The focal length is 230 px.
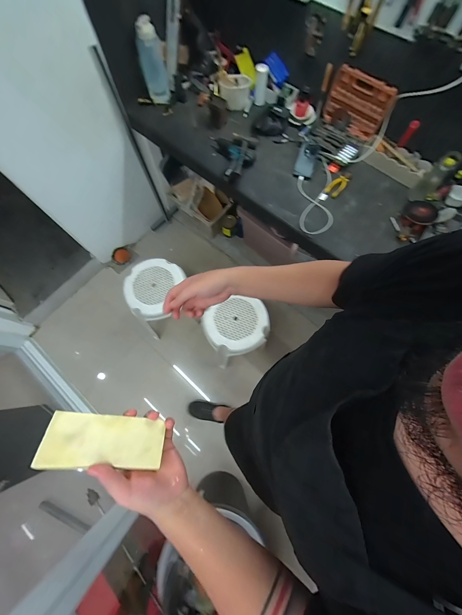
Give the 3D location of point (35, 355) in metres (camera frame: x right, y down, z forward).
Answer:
(-1.248, 0.304, 1.490)

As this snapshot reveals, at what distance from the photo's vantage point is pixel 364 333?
258mm

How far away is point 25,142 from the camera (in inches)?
40.13

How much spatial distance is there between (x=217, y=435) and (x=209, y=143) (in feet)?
5.26

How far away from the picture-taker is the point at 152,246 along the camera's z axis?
1.78 metres

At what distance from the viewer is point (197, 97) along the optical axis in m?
1.19

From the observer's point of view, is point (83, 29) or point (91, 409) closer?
point (83, 29)

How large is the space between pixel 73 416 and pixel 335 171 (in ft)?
3.99

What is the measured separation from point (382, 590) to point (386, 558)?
0.060ft

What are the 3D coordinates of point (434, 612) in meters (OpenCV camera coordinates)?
(0.121, 0.182, 0.139)

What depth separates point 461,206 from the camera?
36.67 inches

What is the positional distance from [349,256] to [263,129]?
0.71m

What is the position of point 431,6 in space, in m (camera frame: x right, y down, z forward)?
(0.549, -0.826, 0.640)

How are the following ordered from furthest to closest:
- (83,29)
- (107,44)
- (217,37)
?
(217,37), (107,44), (83,29)

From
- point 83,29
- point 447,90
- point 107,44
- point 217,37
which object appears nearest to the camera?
point 447,90

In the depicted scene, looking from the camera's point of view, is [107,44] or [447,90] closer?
[447,90]

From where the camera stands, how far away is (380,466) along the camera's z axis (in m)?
0.20

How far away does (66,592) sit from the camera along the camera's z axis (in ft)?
2.18

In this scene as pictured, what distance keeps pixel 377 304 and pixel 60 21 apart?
4.445 ft

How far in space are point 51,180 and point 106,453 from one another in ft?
4.56

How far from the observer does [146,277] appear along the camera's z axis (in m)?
1.22

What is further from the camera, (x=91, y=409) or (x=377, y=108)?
(x=91, y=409)

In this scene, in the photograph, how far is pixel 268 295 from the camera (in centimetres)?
50.1
